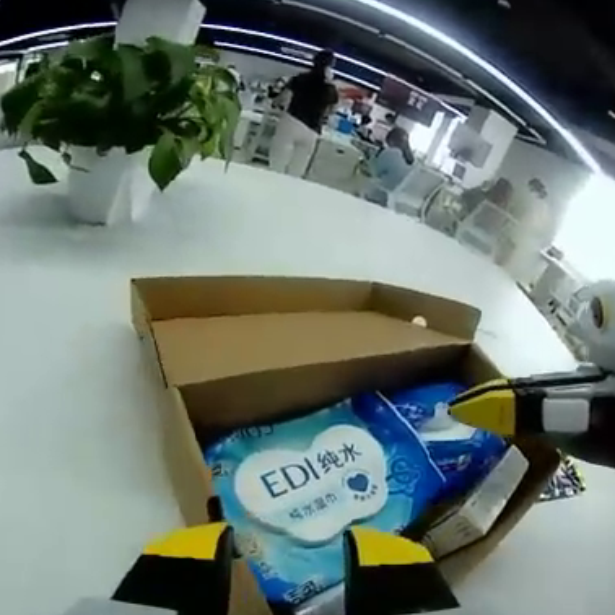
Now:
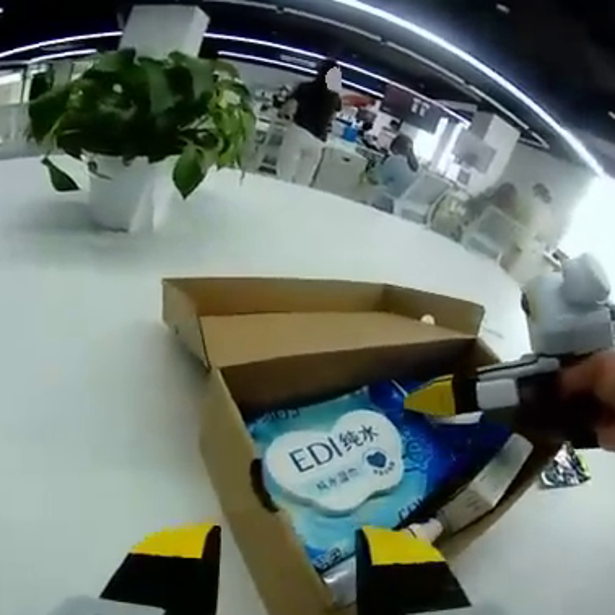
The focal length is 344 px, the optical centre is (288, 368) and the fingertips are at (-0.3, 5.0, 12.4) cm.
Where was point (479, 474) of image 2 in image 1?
[470, 497]
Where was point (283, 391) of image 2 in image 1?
[254, 407]
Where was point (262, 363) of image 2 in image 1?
[226, 379]
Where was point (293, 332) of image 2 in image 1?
[268, 339]
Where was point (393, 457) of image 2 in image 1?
[376, 479]
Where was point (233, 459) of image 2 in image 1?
[193, 487]
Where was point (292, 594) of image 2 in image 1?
out of view
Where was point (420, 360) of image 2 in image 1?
[409, 369]
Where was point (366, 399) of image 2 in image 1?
[349, 412]
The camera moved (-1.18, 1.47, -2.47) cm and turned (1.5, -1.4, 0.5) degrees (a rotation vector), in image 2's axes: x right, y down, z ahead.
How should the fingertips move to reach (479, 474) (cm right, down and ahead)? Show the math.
In image 1: (470, 497)
Lens distortion: too large to triangulate
Depth by eye ≈ 22.7 cm
Right of the camera ≈ 14.7 cm
Down from the camera ≈ 8.1 cm
From the fingertips = (right, down, depth) − fingertips = (14.7, 8.1, 22.7) − (-0.3, 5.0, 12.4) = (15.0, 3.1, 10.3) cm
Would closing now pinch that exact spot? no
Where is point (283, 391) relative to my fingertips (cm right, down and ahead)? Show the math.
In image 1: (254, 407)
Lens distortion: small
With the camera's turn undone = (254, 407) rotated by (-1.5, 1.4, -0.5) degrees = (263, 416)
Shift in y = 416 − 391 = 25 px
Pixels from centre = 416 − 368 = 48 px
Depth = (focal length × move down − pixels from centre × move ahead) / shift = (344 × 1.47 − 48 × (-2.47)) / 25 = (505.68 − (-118.56)) / 25 = 624.24 / 25 = 25.0 cm
Right of the camera = (x − centre x) × depth / focal length = (283 − 288) × 25.0 / 344 = -0.4 cm
Down from the camera = (y − centre y) × depth / focal length = (391 − 368) × 25.0 / 344 = 1.7 cm
From the fingertips = (right, down, depth) − fingertips = (-0.4, 1.7, 25.0) − (-0.3, 5.0, 12.4) = (-0.1, -3.3, 12.6) cm
Would closing now pinch that exact spot? no
